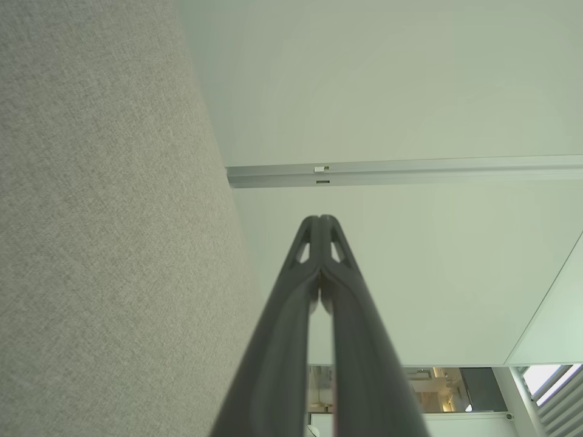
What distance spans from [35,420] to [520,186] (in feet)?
3.12

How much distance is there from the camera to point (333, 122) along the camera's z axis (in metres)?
0.66

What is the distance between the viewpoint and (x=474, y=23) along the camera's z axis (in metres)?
0.51

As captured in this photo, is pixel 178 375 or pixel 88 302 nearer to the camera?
pixel 88 302

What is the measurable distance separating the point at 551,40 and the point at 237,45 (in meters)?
0.62

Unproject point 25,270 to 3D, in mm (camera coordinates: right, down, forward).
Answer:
(-130, 26, 149)

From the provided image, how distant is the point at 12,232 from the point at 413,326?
1.25 metres

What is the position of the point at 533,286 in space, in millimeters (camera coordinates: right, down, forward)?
(831, 234, 953)

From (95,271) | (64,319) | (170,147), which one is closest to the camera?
(64,319)

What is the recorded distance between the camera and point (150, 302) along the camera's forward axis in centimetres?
24.3

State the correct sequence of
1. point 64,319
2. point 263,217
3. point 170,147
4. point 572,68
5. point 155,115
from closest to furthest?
point 64,319 → point 155,115 → point 170,147 → point 572,68 → point 263,217

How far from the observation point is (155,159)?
0.25m

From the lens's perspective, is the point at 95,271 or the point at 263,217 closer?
the point at 95,271

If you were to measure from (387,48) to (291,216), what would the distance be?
0.48 metres

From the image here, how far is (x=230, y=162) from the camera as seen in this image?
0.75 metres

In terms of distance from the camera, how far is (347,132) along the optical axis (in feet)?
2.21

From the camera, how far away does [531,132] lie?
629mm

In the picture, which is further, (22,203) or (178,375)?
(178,375)

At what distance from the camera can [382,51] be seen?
559mm

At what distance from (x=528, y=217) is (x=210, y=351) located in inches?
35.43

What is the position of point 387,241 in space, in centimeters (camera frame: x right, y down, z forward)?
(29.4, 7.0, 88.3)

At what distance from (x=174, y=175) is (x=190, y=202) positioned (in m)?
0.04

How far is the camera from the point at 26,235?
0.15m
